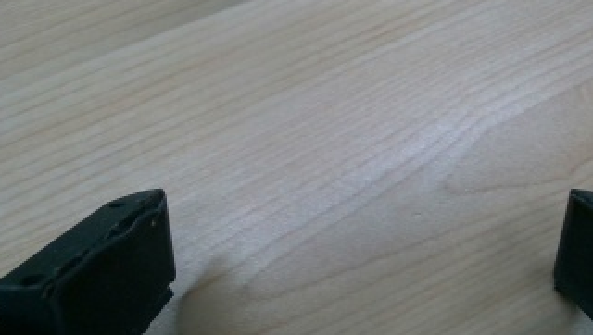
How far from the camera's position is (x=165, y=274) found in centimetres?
8.6

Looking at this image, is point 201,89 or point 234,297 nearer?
point 234,297

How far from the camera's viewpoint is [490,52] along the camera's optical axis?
0.424ft

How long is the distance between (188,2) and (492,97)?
4.53 inches

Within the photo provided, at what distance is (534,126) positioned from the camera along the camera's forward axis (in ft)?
0.374

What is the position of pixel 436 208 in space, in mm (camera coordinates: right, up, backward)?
(38, -11, -106)

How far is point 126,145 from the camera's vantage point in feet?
0.419

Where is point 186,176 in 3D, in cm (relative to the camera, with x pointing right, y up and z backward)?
(-3.2, -0.3, -12.0)

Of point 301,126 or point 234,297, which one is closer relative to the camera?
point 234,297

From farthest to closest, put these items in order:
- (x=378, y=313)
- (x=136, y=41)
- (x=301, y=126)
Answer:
(x=136, y=41) > (x=301, y=126) > (x=378, y=313)

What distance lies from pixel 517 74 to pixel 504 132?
0.023 metres

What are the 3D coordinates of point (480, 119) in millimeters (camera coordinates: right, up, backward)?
(55, 14, -117)

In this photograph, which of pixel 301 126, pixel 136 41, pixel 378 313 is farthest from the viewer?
pixel 136 41

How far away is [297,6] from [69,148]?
0.091m

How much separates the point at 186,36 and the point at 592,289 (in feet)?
0.464

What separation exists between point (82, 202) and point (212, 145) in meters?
0.040

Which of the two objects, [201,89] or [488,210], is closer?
[488,210]

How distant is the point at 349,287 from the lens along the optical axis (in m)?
0.098

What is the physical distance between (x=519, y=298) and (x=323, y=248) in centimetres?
4.9

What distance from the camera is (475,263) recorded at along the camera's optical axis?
97 mm

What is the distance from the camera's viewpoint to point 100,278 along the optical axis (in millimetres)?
66

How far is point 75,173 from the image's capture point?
0.409 ft

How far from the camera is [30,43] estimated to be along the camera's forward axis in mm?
155
